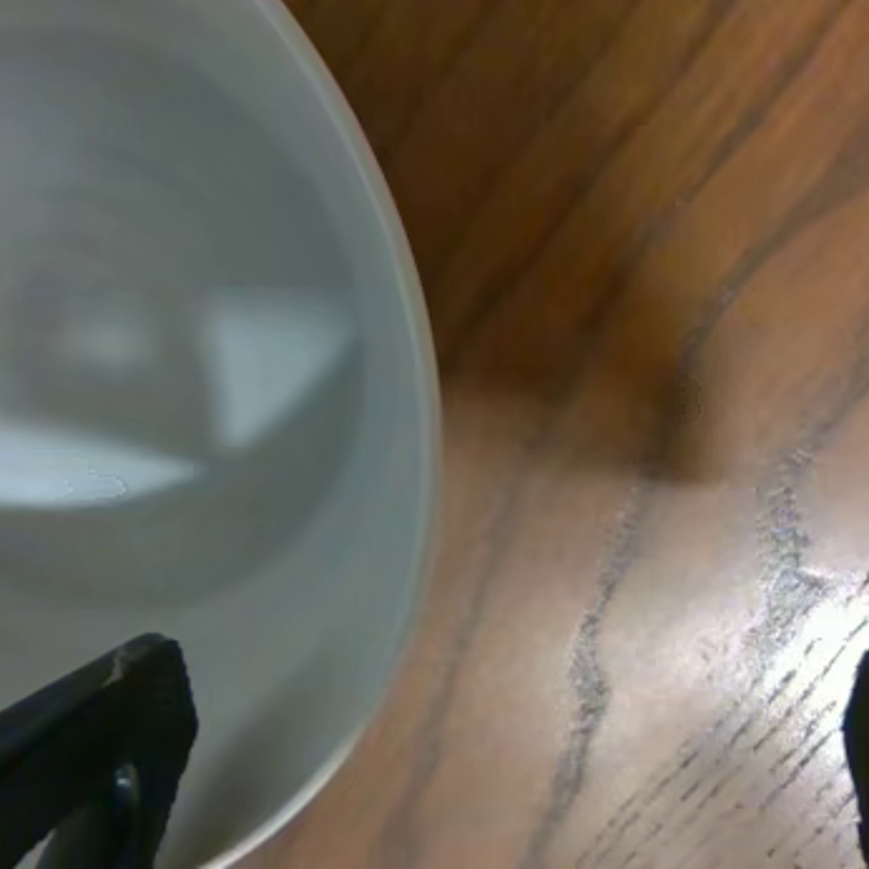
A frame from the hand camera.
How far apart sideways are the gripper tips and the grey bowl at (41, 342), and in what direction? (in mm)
71 millimetres to the left.

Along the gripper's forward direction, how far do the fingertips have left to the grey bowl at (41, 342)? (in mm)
About 44 millimetres.

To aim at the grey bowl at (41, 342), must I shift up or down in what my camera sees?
Up.

